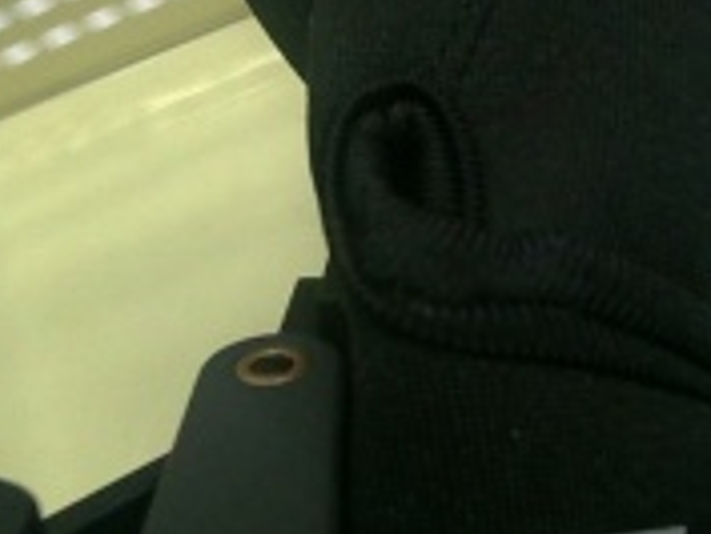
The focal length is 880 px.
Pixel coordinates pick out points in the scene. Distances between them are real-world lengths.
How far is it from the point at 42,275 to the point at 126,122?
0.058 meters

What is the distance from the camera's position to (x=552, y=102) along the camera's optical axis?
0.244ft

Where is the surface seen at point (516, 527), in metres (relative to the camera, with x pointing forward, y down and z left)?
(0.066, 0.020, -0.012)

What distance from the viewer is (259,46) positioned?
12.11 inches

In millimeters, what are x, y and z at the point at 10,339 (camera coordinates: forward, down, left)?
(284, 22, 104)

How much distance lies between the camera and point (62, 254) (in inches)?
11.46

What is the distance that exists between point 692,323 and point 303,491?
0.117 feet

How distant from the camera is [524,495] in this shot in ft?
0.217

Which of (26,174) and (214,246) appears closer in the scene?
(214,246)

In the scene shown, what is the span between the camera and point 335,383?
7.9cm

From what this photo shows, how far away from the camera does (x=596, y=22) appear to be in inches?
2.96

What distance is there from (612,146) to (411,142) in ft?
0.058

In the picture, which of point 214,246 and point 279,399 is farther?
point 214,246

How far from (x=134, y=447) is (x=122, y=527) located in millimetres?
191

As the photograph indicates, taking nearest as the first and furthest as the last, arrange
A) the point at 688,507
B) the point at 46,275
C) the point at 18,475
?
the point at 688,507
the point at 18,475
the point at 46,275

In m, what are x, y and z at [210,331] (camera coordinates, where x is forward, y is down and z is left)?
(0.270, 0.019, 0.042)

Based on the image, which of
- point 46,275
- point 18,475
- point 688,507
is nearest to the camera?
point 688,507

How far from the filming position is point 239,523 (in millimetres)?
63

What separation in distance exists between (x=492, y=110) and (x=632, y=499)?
0.034 meters

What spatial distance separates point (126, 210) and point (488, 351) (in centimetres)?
23.9

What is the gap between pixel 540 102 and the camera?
2.93 inches

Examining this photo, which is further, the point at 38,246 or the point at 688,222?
the point at 38,246

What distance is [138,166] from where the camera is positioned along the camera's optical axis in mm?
298
